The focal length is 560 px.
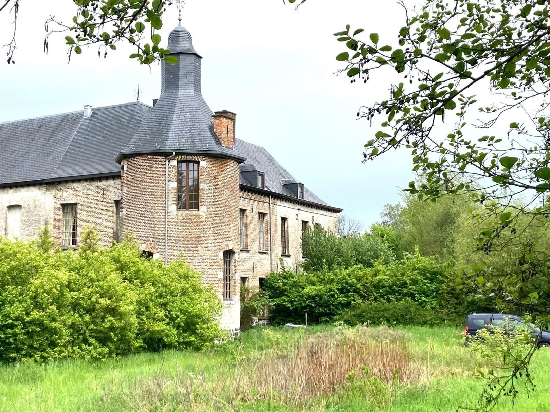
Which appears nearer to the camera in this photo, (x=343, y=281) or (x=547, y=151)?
(x=547, y=151)

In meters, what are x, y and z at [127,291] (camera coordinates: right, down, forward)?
(-3.92, 2.28, 14.92)

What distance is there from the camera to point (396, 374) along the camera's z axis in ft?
34.5

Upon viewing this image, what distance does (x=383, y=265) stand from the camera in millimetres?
26719

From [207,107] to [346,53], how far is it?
20.6 meters

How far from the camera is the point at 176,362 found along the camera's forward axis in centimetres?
1374

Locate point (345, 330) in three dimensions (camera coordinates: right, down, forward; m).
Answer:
(1.77, 3.13, 14.10)

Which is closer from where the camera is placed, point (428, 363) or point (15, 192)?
point (428, 363)

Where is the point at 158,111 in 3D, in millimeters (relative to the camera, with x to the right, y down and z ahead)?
(-4603, -3756, 22172)

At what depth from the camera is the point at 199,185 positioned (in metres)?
20.9

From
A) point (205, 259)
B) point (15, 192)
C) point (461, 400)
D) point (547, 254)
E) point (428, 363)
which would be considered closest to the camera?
point (547, 254)

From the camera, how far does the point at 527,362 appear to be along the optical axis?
2.96 meters

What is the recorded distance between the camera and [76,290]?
1422 cm

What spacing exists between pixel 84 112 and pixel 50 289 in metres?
15.6

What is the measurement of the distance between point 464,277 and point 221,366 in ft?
32.0

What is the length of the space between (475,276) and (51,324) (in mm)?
11873

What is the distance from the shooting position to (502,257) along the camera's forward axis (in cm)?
2275

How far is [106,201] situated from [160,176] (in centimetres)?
362

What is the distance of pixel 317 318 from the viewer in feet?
85.4

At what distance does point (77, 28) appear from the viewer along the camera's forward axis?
294 cm

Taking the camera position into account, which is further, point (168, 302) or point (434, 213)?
point (434, 213)

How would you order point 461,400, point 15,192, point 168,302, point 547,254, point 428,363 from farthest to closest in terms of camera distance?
1. point 15,192
2. point 168,302
3. point 428,363
4. point 461,400
5. point 547,254

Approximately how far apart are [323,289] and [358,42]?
2315cm
